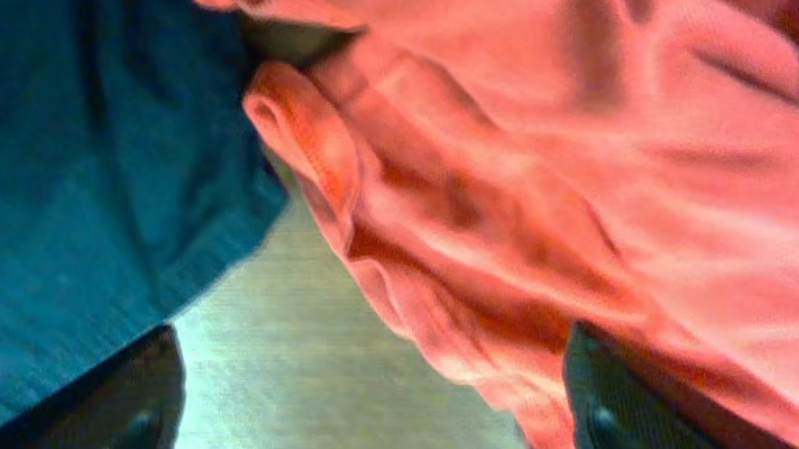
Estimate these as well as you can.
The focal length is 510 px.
The range from the camera to the navy garment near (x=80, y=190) is 15 centimetres.
To line up with the navy garment, the gripper must shift left.
